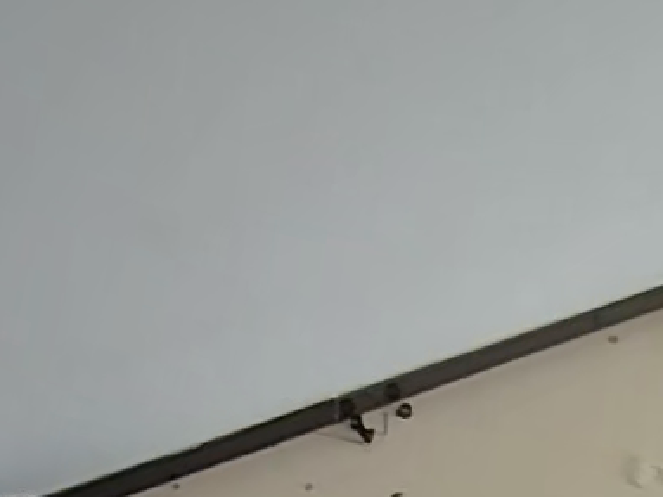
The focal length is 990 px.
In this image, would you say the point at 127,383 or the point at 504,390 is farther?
the point at 504,390

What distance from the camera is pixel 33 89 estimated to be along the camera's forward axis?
1.029m

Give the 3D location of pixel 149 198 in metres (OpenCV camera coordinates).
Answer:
(-0.188, -0.051, 1.037)

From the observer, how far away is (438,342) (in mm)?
1234

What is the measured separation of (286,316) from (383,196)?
0.184 metres

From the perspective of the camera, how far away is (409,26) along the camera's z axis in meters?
0.816

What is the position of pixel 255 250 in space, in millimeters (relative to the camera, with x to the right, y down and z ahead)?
(-81, 3, 1053)

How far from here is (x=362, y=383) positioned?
120.4 cm

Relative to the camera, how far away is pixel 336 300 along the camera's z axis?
1.103m

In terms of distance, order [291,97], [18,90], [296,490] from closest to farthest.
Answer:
[291,97] → [18,90] → [296,490]

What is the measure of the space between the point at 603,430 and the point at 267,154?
58.5 cm

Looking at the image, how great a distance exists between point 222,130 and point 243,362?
288 mm

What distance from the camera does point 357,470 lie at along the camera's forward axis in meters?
1.200

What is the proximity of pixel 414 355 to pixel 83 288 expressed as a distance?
1.333 ft

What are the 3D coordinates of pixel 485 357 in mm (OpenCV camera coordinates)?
(203, 144, 1288)

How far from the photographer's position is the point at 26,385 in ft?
3.688

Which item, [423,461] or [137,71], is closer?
[137,71]

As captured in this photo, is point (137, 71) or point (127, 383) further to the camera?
point (127, 383)

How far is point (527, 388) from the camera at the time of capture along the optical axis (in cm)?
129.2

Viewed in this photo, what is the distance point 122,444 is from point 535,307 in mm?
544

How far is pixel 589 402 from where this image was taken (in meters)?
1.269

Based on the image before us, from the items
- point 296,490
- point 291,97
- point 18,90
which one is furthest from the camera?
point 296,490

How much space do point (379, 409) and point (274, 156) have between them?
438 millimetres
